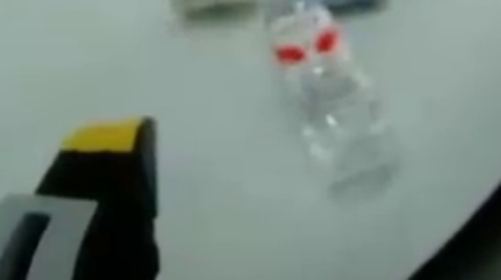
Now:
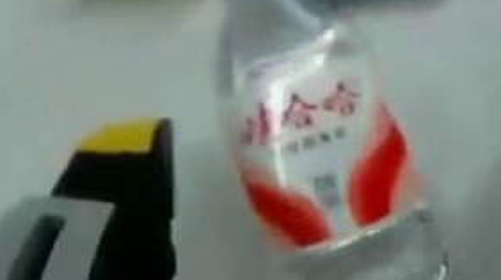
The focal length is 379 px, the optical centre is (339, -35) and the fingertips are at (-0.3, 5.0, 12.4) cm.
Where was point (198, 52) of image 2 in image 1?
[252, 46]
